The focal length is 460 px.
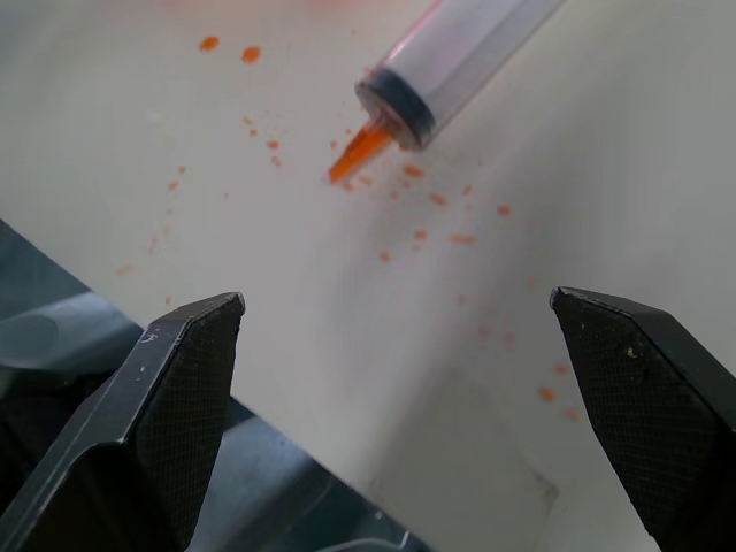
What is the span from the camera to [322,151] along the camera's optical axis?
21.6cm

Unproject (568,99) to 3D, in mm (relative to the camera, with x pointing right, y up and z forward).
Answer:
(81, 69, 177)

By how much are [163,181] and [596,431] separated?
9.33 inches

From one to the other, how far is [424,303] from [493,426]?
51 mm

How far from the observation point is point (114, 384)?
6.4 cm

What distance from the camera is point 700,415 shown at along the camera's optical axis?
0.061 m

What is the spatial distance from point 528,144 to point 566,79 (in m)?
0.030

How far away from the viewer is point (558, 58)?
7.13 inches

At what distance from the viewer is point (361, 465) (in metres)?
0.168

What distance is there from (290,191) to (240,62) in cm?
9.4

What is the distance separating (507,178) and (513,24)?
6.5 centimetres

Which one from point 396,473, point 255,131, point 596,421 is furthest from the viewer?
point 255,131

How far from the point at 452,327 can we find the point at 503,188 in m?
0.059

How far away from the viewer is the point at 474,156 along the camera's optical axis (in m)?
0.186

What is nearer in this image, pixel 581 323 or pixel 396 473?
pixel 581 323

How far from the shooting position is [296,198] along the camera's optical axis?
8.44 inches

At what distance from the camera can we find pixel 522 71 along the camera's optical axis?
18.5 centimetres

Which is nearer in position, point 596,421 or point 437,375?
point 596,421

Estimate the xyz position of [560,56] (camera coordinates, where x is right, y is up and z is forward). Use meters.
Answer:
(0.080, 0.088, 0.181)

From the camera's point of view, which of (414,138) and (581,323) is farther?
(414,138)

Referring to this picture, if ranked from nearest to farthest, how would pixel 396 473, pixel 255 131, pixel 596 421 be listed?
pixel 596 421, pixel 396 473, pixel 255 131

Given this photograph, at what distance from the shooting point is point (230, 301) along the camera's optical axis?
95 millimetres

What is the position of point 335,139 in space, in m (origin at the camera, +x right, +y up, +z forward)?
(-0.013, 0.064, 0.215)
